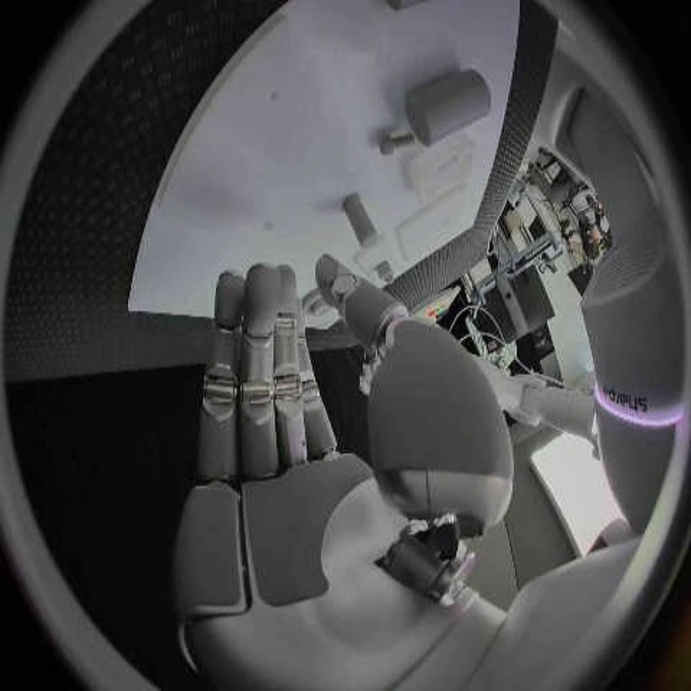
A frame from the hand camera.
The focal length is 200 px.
### Between the surface at <324, 144> and the surface at <176, 277>, which is further from where the shot was taken?
The surface at <176, 277>.

### Estimate depth: the surface at <398, 192>.
16.9 centimetres.

### distance from camera to the surface at <190, 265>?
12.7 centimetres.

### Is the surface at <279, 210> farther from the camera than the surface at <344, 147>? (yes/no)
Yes.

